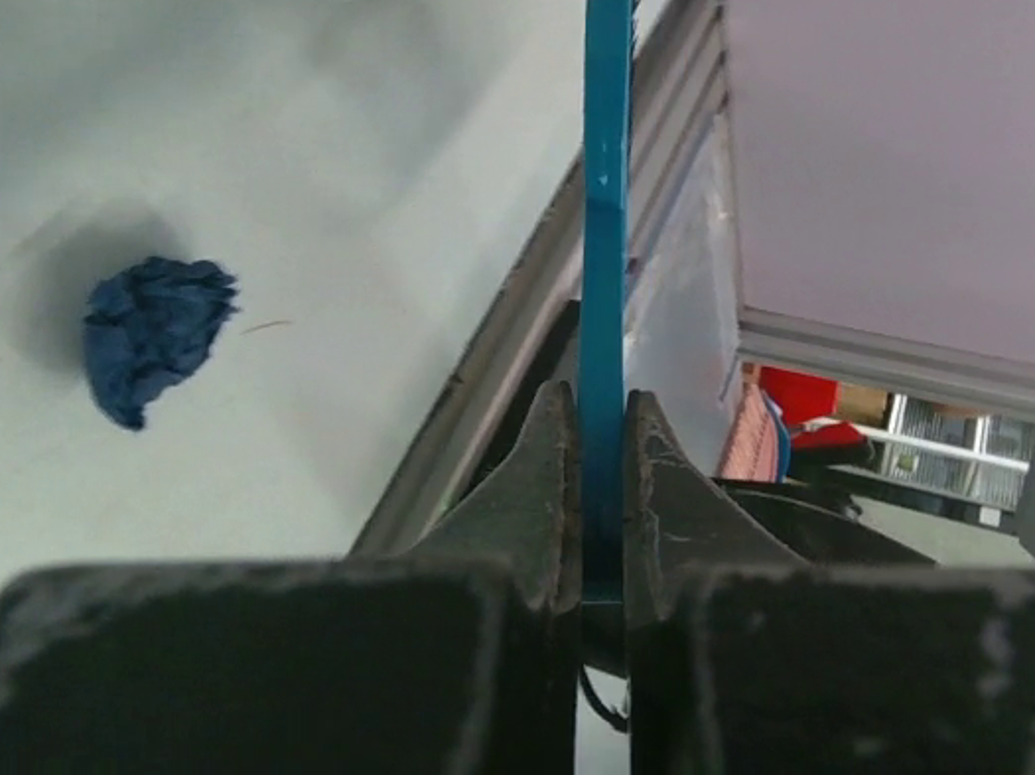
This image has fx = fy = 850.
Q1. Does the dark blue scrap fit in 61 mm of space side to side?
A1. Yes

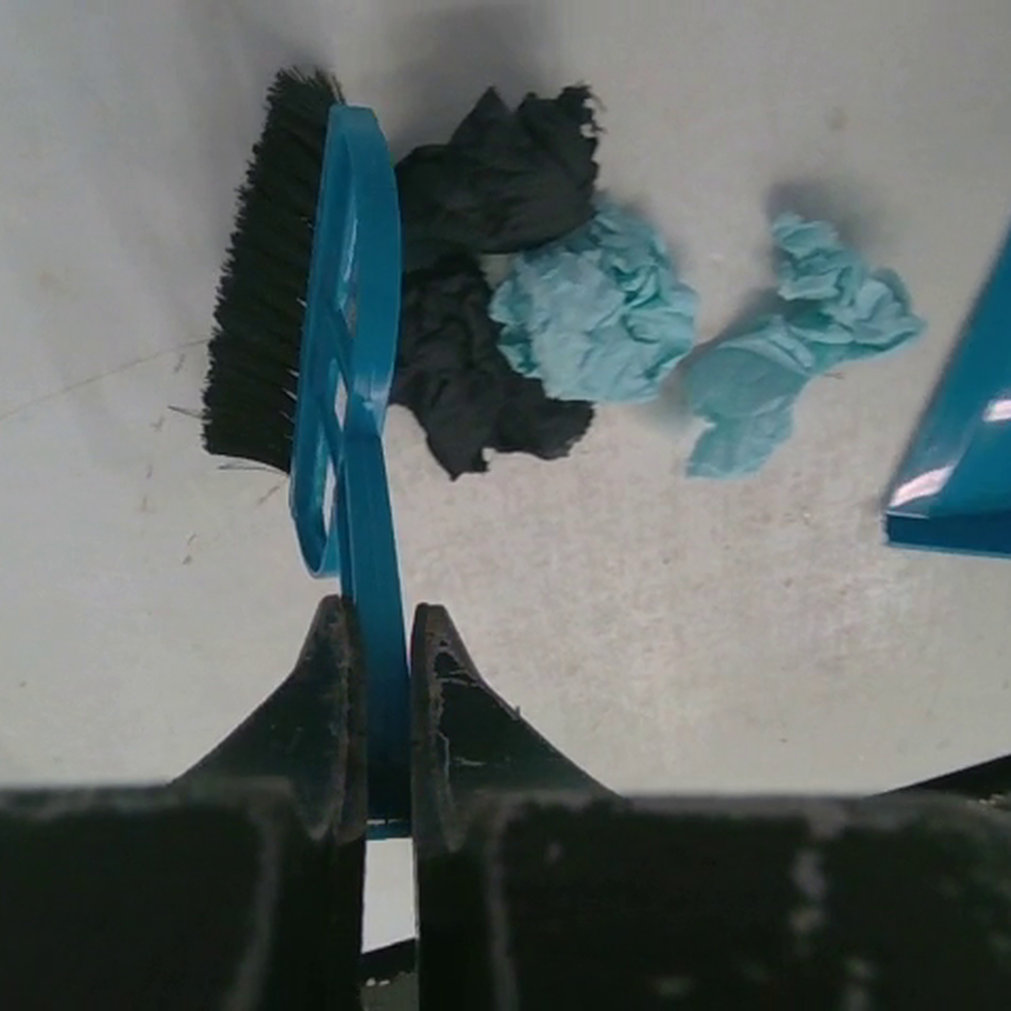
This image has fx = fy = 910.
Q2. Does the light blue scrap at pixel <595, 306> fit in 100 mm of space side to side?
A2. Yes

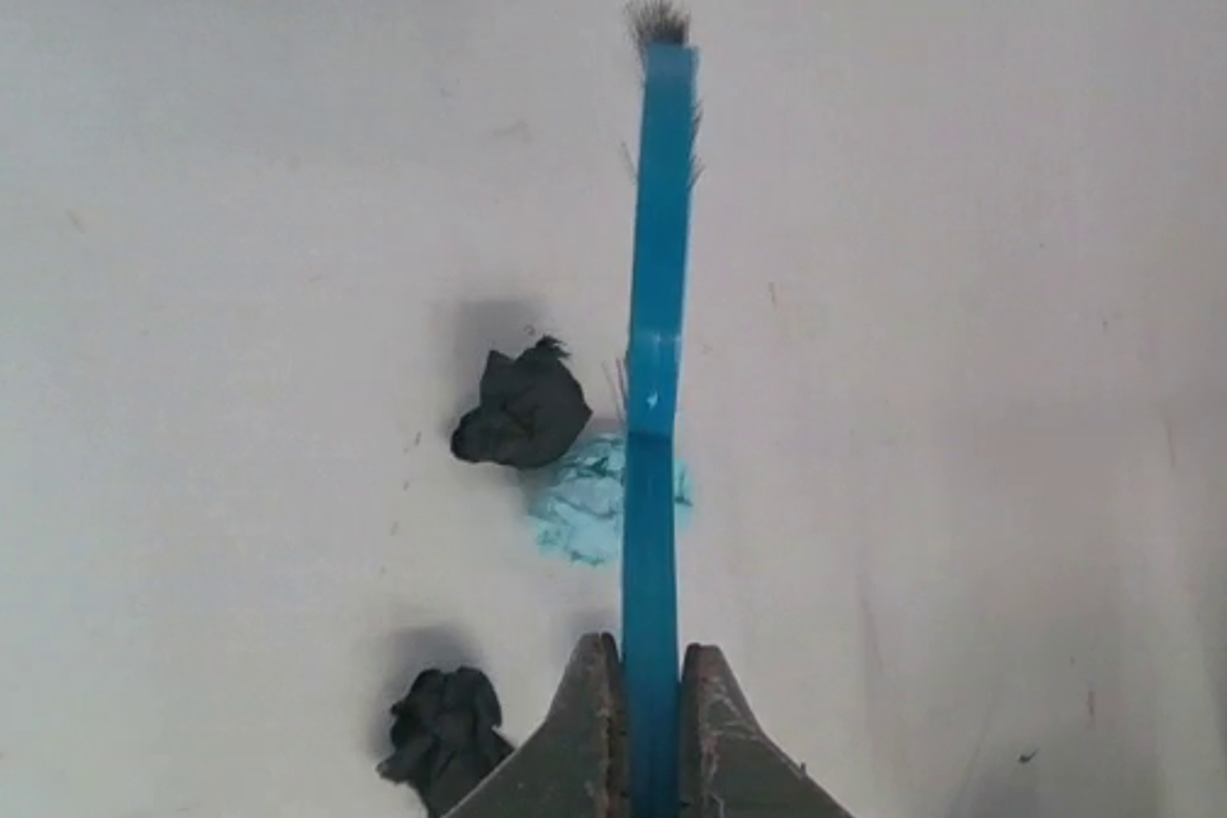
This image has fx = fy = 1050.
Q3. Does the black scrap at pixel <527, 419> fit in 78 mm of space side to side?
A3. Yes

